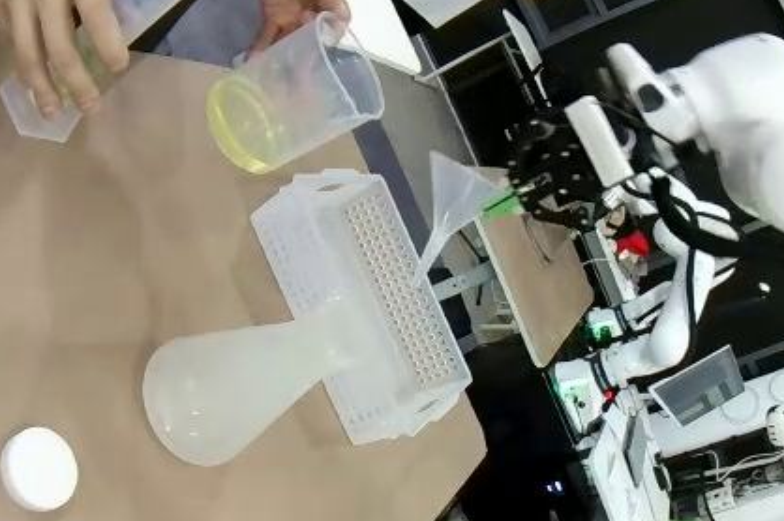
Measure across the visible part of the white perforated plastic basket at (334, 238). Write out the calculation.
Actual size ≈ 28.7 cm
Edges: (306, 176), (420, 427)
Apparent size = √((420 - 306)² + (427 - 176)²) = 276 px
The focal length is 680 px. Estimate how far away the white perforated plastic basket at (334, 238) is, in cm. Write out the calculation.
Depth = focal length · actual size / apparent size = 680 · 28.7 / 276 = 70.7 cm
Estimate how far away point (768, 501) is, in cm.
446.8
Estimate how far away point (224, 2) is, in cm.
237.7
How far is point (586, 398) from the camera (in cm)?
194.8
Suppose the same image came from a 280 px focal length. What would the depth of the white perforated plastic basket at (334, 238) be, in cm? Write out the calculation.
Depth = focal length · actual size / apparent size = 280 · 28.7 / 276 = 29.1 cm
